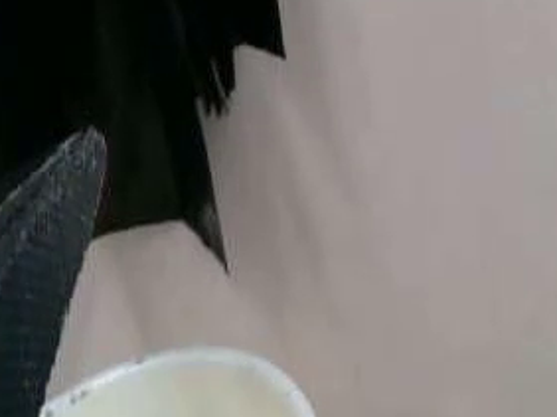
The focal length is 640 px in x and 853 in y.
- Quick one: depth of the surface at (403, 151)? I need it in meters.
- ~0.515 m.
- Along the viewing direction, how far away is the surface at (374, 259)? I need it in meters.
- ~0.550 m.
- How much farther from the camera is the surface at (336, 402) than the surface at (220, 248)? I need it in meters.
- ~0.098 m.
- Checking: how far is the surface at (403, 151) from the surface at (220, 248)? I need it in meters.
- ~0.158 m.
- From the surface at (374, 259), how far is the surface at (368, 135)? I need it in meters.
- ~0.084 m.
- How far from the camera would you say the surface at (368, 135) is? I need it in meters.
- ~0.517 m.
- Check whether the distance from the camera to the surface at (552, 194) is below 0.9 m. (yes/no)
- Yes.
